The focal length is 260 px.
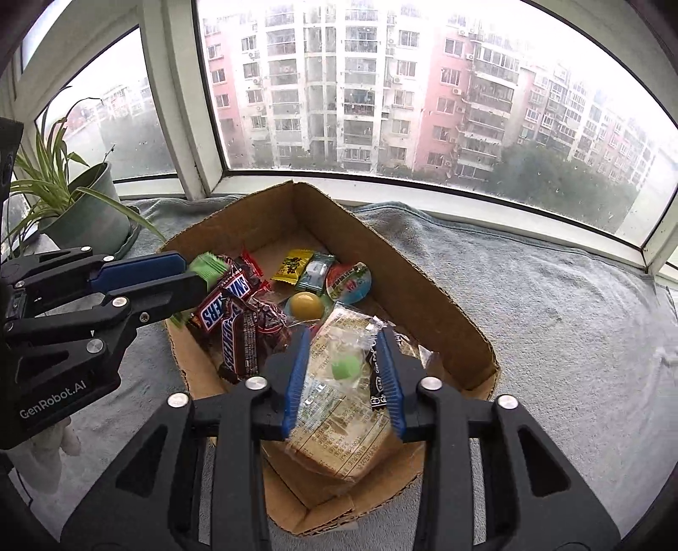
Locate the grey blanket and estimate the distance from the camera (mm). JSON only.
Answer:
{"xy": [551, 297], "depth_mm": 236}

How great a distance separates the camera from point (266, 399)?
7.3 centimetres

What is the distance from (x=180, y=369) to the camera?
0.133m

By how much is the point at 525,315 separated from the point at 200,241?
34.3 cm

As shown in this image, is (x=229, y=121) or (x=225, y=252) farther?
(x=229, y=121)

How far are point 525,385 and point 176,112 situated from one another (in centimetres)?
48.3

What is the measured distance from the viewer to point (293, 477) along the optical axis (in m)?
0.138

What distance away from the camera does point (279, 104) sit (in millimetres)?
272

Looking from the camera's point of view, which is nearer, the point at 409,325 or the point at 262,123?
the point at 409,325

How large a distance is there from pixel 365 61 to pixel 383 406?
1.032ft

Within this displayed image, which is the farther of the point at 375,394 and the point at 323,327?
the point at 323,327

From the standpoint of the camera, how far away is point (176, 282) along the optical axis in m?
0.106

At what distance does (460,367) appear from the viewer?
0.569 ft

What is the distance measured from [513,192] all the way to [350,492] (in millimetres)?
386

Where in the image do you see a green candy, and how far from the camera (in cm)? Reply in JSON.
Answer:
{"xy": [345, 367], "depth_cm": 15.7}

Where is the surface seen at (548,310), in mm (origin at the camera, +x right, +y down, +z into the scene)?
(237, 49, 225)

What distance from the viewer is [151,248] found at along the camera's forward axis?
28.9 centimetres

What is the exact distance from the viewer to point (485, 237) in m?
0.297

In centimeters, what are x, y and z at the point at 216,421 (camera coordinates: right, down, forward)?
(-3.8, 4.7, 6.3)

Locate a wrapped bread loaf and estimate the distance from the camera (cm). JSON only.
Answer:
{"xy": [339, 424], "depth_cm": 13.1}

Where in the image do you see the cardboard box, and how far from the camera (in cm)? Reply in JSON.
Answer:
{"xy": [432, 293], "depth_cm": 17.7}
